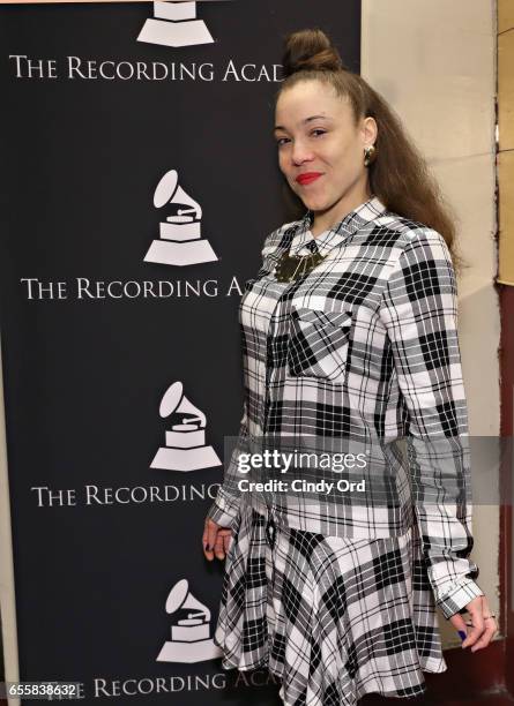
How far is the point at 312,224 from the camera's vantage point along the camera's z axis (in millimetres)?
1712

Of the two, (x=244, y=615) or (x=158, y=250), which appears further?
(x=158, y=250)

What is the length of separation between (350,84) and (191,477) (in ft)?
3.83

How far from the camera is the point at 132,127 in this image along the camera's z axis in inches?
82.6

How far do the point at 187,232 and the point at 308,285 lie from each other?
2.34ft

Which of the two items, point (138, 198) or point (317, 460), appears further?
point (138, 198)

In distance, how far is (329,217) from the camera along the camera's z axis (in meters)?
1.63

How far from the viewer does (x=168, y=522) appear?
7.42 ft

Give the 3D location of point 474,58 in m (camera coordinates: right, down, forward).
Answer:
(0.58, -0.79, 2.16)

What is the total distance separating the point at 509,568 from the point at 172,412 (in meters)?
1.08

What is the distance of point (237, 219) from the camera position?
2.17 metres

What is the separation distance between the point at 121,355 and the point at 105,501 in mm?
411

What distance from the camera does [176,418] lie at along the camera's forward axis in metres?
2.22

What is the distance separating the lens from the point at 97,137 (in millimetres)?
2092

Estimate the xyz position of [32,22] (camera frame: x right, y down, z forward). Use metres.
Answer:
(-0.57, -0.84, 2.03)

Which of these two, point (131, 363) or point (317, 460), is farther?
point (131, 363)

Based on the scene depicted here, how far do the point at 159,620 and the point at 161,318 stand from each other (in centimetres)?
86

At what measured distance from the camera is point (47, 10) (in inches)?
79.8

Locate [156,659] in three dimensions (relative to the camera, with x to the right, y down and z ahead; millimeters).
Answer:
(-289, 883, 2309)

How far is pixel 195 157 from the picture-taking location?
2123 mm

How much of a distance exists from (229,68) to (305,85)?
63cm
